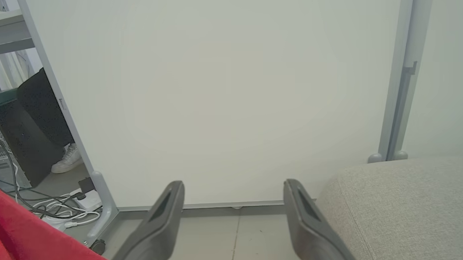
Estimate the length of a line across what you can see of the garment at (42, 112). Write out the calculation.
True size ≈ 38.8 cm
Edge pixels: (28, 79), (57, 145)
Size in pixels = sqrt((57 - 28)^2 + (145 - 79)^2) = 72 px
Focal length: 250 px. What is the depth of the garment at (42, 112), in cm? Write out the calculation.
Distance from the camera = focal length * true size / size in pixels = 250 * 38.8 / 72 = 134.7 cm
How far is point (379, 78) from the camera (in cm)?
66.1
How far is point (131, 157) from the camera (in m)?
0.840
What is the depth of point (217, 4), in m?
0.606
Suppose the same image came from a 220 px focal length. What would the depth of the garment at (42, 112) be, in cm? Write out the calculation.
Distance from the camera = focal length * true size / size in pixels = 220 * 38.8 / 72 = 118.6 cm
